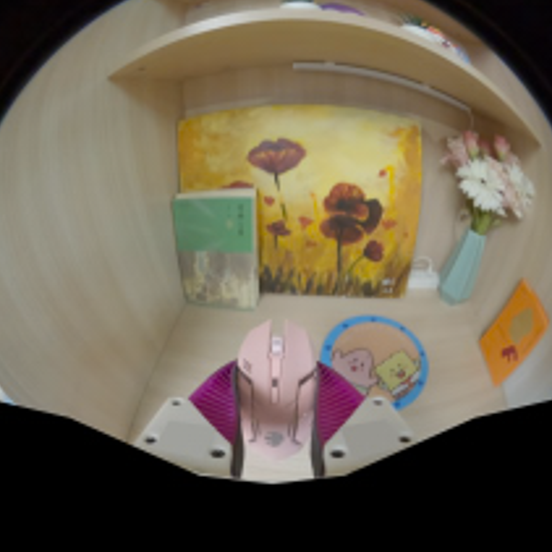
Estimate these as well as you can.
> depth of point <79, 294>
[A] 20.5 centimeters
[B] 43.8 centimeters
[A]
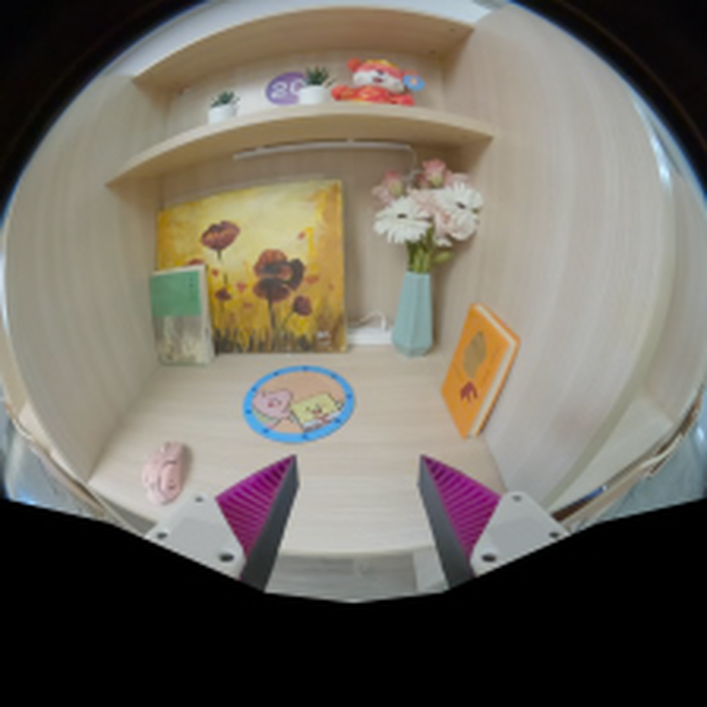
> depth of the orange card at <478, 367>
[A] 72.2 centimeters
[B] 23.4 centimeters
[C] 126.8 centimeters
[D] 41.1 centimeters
[D]
